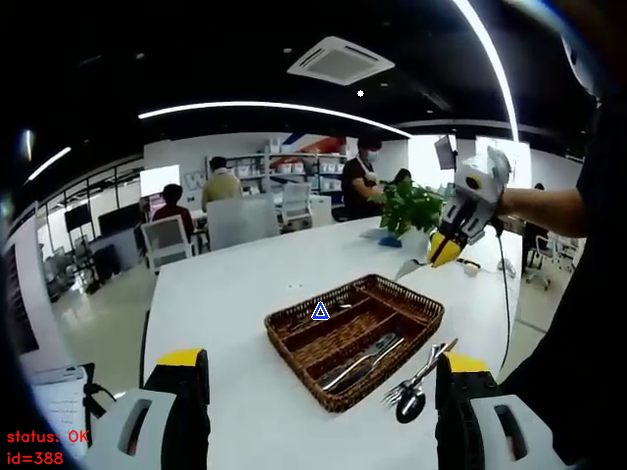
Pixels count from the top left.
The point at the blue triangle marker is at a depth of 20.1 inches.
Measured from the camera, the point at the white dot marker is 116.9 inches away.
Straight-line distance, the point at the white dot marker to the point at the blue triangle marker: 158.9 inches.
